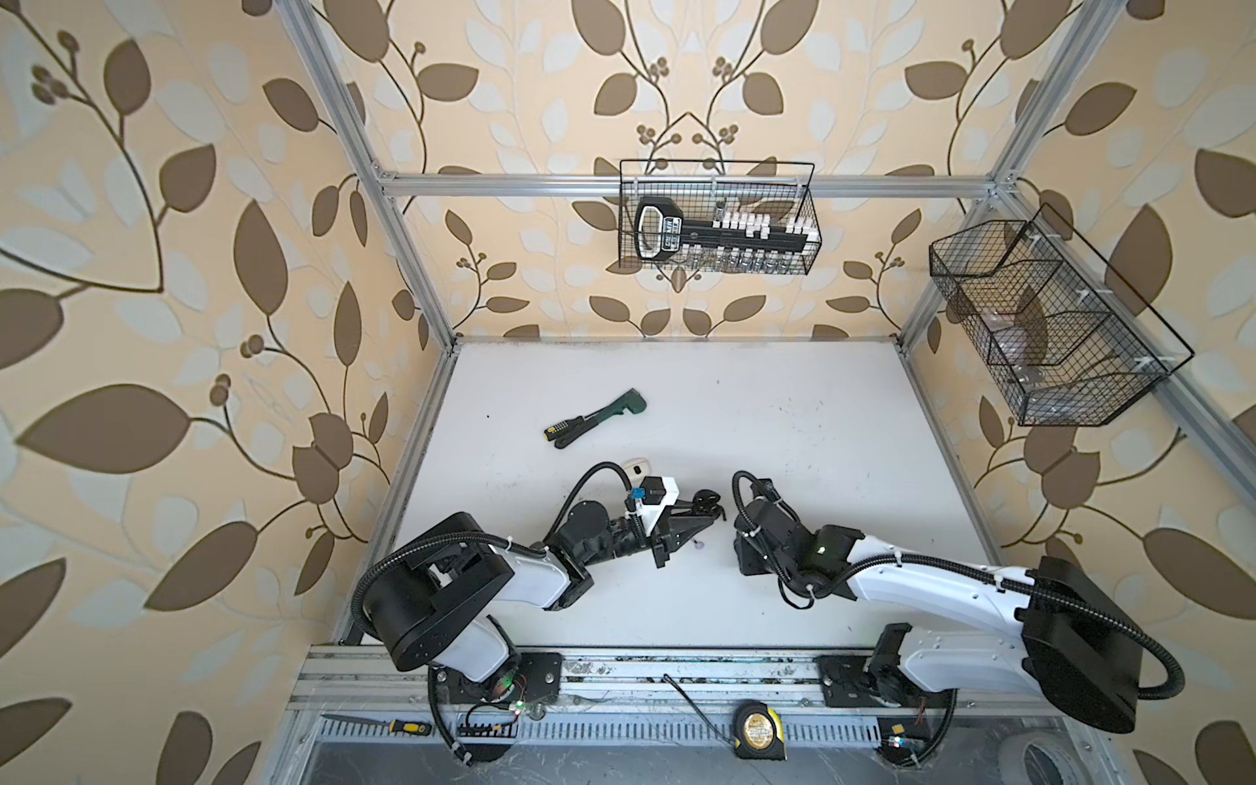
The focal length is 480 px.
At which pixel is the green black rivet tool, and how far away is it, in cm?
(632, 403), 108.6 cm
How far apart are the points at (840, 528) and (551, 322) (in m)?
0.851
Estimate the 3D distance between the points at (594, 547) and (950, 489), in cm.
75.1
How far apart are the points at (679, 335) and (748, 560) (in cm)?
65.1
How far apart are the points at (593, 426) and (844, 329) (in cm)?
69.6
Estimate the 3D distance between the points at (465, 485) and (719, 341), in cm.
69.5
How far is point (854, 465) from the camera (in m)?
1.002
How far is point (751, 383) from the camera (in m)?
1.148
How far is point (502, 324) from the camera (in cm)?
123.8
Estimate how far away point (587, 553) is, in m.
0.664
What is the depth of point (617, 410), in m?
1.077
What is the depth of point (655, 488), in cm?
66.0
